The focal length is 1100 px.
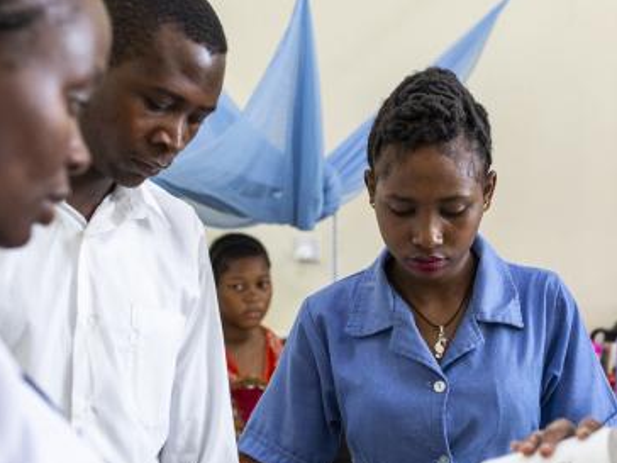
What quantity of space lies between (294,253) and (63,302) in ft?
10.3

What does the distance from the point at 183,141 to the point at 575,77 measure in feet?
9.86

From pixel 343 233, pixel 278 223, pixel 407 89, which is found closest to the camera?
pixel 407 89

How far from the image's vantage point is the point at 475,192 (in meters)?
1.59

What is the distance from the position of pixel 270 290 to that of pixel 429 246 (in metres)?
2.38

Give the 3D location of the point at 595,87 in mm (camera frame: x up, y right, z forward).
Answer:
(547, 1090, 4151)

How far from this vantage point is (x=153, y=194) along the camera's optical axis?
5.09 ft

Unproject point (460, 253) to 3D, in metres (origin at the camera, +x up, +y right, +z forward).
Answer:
(-0.03, 0.22, 1.60)

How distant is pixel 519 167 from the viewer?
4238 mm

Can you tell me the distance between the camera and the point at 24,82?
75 cm

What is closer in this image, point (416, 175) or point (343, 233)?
point (416, 175)

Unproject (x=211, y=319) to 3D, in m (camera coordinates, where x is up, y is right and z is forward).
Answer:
(-0.12, -0.13, 1.53)

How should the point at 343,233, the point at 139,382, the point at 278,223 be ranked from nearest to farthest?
the point at 139,382 → the point at 278,223 → the point at 343,233

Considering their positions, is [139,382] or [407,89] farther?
[407,89]

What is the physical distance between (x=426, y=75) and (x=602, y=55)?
267cm

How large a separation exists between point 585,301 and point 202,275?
9.33ft

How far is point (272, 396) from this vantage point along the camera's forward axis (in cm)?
164

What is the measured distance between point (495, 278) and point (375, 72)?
9.63 feet

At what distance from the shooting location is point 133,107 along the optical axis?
1402mm

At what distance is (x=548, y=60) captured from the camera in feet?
13.8

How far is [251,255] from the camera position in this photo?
390 centimetres

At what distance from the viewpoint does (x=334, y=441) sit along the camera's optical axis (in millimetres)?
1642

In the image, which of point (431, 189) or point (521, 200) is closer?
point (431, 189)
